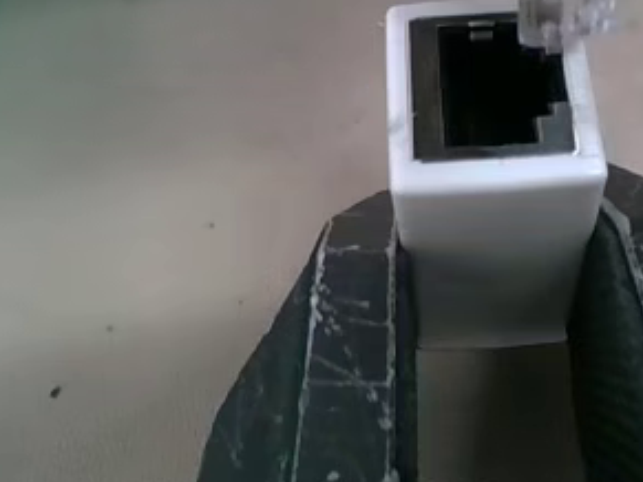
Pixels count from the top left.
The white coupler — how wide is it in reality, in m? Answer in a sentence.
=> It's about 0.018 m across.
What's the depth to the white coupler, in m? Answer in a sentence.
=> The depth is 0.075 m.
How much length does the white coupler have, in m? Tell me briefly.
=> around 0.036 m
